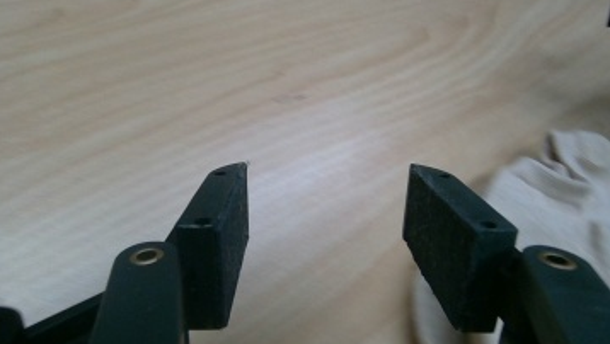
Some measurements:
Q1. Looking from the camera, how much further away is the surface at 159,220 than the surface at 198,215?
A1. Looks like 77 millimeters.

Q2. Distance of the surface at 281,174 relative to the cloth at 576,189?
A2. Close to 155 millimeters.

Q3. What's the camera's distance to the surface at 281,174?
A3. 180 millimeters from the camera.

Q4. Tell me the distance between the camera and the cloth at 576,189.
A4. It's 197 millimeters away.

